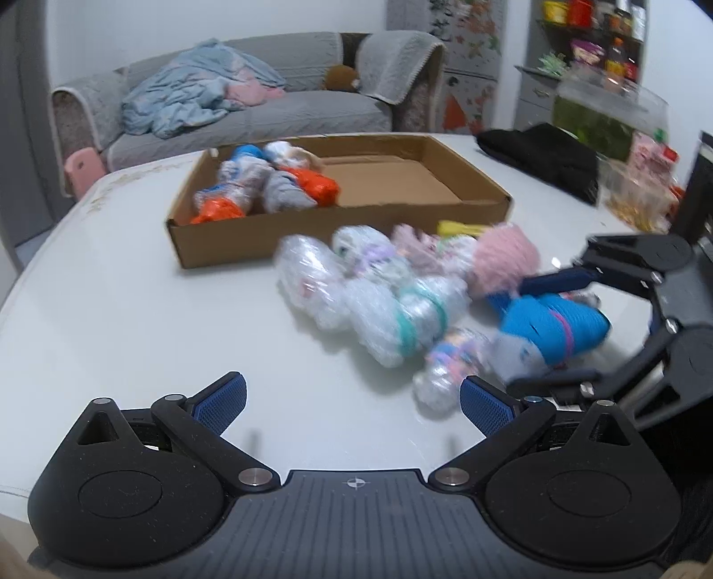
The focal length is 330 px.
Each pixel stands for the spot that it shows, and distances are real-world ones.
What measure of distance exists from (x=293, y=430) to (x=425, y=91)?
57.75 inches

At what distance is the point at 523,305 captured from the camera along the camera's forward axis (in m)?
0.199

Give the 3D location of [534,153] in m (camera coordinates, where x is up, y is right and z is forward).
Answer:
(0.262, 0.313, 0.488)

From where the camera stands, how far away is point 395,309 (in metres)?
0.191

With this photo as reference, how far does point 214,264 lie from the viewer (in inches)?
11.29

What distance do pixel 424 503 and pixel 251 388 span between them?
0.168 metres

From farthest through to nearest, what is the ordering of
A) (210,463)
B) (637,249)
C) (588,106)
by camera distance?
(588,106), (637,249), (210,463)

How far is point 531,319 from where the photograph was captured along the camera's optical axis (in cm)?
18.9

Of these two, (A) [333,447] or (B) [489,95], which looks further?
(B) [489,95]

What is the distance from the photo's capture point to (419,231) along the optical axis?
30.6 cm

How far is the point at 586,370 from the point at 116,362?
1.005 ft

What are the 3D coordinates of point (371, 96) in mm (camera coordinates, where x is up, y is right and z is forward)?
(922, 65, 1299)

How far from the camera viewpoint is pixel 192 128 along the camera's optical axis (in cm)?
104.3

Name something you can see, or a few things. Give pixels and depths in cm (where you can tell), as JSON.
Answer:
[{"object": "clear snack container", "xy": [637, 191]}, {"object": "black cloth", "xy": [543, 156], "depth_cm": 48.3}, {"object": "grey sofa", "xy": [250, 106], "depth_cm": 122.2}, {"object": "pink band", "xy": [568, 333]}, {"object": "pink stool", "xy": [82, 167]}, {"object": "flat cardboard box", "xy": [338, 218], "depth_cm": 28.2}]

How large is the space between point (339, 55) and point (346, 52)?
1.63 inches

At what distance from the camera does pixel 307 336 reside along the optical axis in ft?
0.759

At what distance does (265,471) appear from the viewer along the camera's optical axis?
0.201 ft

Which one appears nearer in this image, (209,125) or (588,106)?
(588,106)
